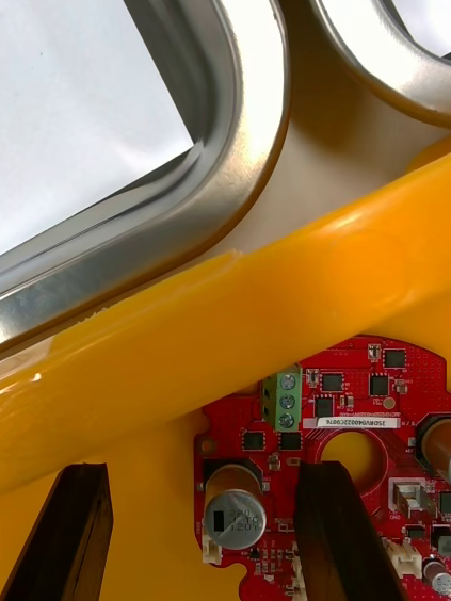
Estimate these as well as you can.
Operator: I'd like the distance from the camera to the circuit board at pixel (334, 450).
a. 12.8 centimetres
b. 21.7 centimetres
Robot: a
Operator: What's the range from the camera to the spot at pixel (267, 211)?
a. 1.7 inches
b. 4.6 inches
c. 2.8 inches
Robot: b
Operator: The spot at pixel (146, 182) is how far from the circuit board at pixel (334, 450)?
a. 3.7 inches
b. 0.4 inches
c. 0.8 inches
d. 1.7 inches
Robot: a
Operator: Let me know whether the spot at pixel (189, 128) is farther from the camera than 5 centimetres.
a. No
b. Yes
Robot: b
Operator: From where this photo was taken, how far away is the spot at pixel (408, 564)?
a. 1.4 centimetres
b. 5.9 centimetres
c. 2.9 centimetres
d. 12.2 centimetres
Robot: d
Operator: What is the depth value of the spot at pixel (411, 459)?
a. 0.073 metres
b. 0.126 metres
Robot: b
